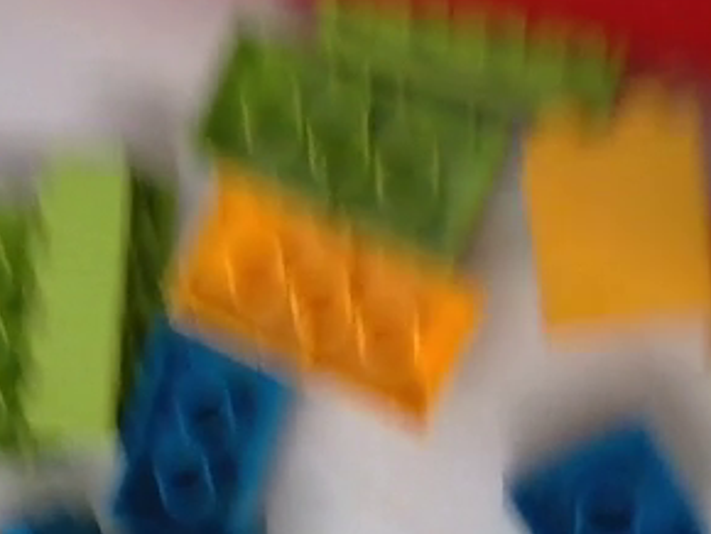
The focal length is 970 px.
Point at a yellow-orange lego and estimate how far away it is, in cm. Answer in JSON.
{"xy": [346, 307], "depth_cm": 20.5}
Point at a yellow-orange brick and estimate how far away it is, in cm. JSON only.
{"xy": [614, 189], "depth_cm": 18.1}
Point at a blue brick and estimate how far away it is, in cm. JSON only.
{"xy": [609, 510], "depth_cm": 19.6}
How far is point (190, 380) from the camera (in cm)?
21.7
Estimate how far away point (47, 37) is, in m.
0.242
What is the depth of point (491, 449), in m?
0.221
